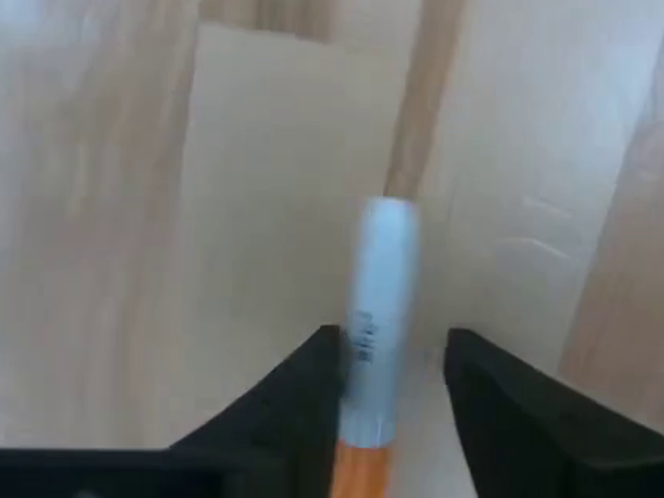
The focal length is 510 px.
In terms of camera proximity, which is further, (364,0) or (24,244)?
(24,244)

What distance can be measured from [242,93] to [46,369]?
77 millimetres

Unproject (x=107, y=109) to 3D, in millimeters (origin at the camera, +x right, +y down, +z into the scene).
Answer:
(-44, -27, 100)

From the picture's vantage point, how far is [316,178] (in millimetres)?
96

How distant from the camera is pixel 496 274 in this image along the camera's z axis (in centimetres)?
9.4

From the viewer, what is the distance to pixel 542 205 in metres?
0.089

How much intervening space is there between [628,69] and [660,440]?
0.058 m

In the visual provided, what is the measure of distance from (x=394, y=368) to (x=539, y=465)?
0.036 meters

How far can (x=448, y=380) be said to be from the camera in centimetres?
10.1

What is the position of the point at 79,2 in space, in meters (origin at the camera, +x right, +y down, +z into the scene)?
(-0.047, -0.046, 0.097)

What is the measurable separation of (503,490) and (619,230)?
0.160ft

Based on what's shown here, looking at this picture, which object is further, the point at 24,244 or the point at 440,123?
the point at 24,244

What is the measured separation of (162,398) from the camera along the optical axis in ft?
0.363

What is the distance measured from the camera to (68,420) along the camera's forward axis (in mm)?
118

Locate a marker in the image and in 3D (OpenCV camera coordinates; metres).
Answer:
(374,347), at (0.008, 0.019, 0.096)

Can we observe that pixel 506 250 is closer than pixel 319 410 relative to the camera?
No

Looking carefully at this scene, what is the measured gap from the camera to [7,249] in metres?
0.111

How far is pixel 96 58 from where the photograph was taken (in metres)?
0.098
